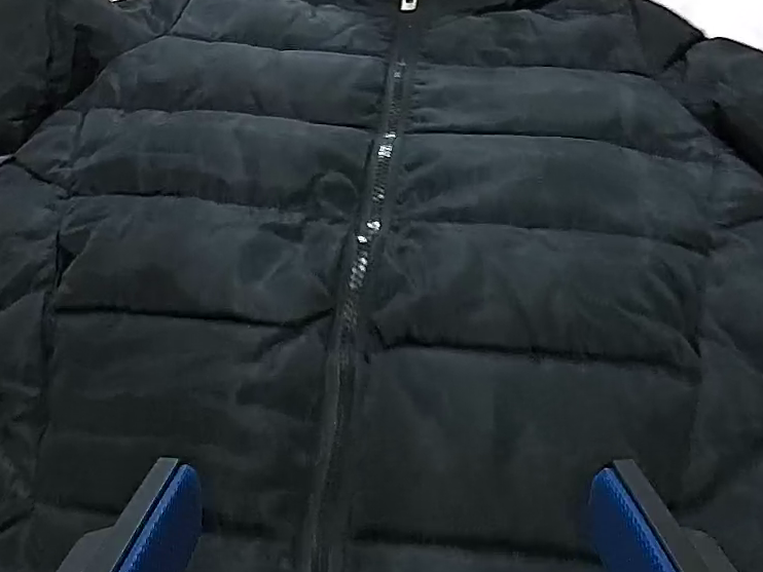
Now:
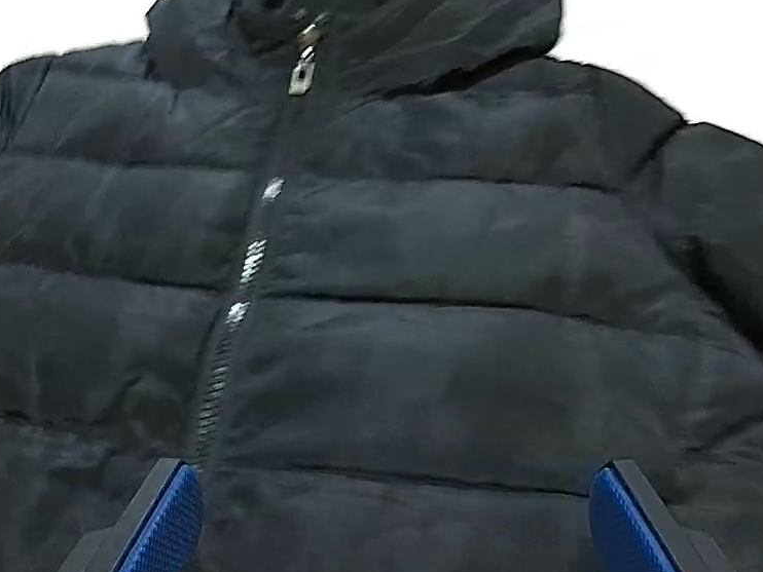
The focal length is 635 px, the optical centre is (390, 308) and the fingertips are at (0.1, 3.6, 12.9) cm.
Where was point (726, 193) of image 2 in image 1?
[737, 77]
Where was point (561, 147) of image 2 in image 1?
[611, 46]
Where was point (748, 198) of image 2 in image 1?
[753, 81]
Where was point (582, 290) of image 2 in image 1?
[633, 131]
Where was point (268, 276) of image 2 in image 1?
[407, 121]
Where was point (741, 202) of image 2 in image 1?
[748, 83]
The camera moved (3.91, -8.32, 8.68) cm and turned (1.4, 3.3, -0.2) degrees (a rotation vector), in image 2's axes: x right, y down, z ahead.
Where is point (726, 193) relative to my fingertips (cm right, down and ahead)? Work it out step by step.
Match in image 1: (737, 77)
Lens distortion: too large to triangulate
Depth ~ 27.4 cm
Right of the camera ~ 16.4 cm
Down from the camera ~ -5.6 cm
Offset = (right, down, depth) - fingertips = (16.4, -5.6, 27.4) - (0.1, 3.6, 12.9) = (16.3, -9.2, 14.5) cm
If I closed now, would that point be between the fingertips? no
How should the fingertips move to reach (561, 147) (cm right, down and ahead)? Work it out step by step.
Match in image 1: (611, 46)
Lens distortion: too large to triangulate
Depth ~ 30.3 cm
Right of the camera ~ 8.6 cm
Down from the camera ~ -8.1 cm
Offset = (right, down, depth) - fingertips = (8.6, -8.1, 30.3) - (0.1, 3.6, 12.9) = (8.5, -11.7, 17.4) cm
If I closed now, would that point be between the fingertips? no
